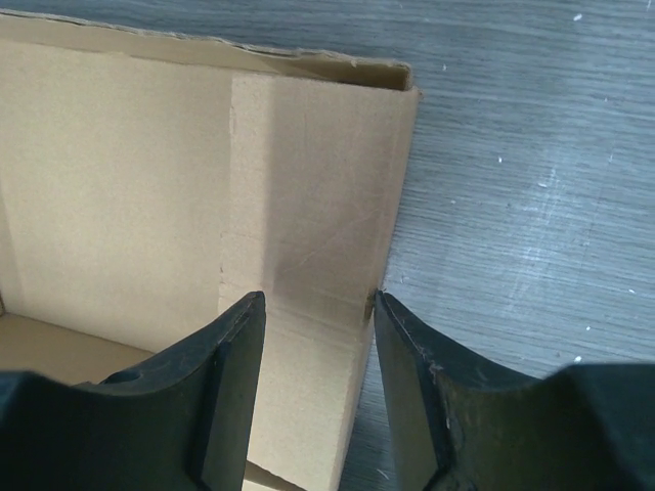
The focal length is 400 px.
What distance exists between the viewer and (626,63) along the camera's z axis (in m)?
0.15

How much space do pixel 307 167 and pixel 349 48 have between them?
0.07 meters

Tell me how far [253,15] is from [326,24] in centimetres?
3.4

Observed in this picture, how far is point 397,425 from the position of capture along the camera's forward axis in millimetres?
103

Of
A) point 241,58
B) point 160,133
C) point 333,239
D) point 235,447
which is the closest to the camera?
point 235,447

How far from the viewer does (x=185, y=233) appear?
22.6cm

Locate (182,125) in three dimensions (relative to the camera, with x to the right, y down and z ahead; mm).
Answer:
(-71, -63, 203)

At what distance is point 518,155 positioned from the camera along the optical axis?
17.2 cm

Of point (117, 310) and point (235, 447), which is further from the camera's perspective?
point (117, 310)

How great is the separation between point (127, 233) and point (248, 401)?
0.16 metres

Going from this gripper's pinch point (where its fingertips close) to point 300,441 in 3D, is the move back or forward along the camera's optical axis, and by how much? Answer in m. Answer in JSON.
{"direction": "forward", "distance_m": 0.029}

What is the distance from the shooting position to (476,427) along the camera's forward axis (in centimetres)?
5.2

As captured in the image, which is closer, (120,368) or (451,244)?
(451,244)

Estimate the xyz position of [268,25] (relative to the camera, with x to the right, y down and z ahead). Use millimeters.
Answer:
(-24, -100, 177)

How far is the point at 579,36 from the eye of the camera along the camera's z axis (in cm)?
15.2

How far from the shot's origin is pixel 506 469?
50 millimetres

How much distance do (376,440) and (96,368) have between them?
0.18m

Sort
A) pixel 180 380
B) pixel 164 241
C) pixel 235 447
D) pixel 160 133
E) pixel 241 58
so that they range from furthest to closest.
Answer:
pixel 164 241 > pixel 160 133 > pixel 241 58 > pixel 235 447 > pixel 180 380

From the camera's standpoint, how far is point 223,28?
7.16 inches

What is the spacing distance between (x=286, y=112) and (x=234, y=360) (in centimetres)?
8.4

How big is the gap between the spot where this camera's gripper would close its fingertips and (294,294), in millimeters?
12

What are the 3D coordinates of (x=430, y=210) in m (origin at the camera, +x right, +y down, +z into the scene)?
(0.051, -0.019, 0.189)

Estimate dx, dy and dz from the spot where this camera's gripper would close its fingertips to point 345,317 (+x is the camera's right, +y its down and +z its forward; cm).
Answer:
(1.1, 0.8, 0.3)

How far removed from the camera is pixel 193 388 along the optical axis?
0.07m

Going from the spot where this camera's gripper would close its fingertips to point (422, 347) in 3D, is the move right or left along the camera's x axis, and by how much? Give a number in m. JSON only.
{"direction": "right", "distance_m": 0.025}

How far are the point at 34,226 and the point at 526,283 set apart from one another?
0.942 ft

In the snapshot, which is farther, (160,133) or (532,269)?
(160,133)
